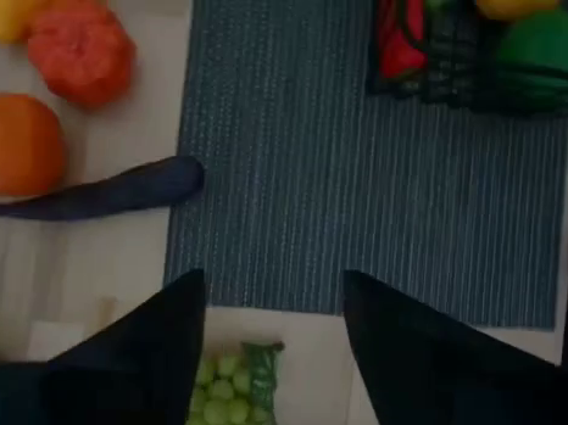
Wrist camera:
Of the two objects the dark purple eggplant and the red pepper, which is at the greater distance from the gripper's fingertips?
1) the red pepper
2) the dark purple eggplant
1
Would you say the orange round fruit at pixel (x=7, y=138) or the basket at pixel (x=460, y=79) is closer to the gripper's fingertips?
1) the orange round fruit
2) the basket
1
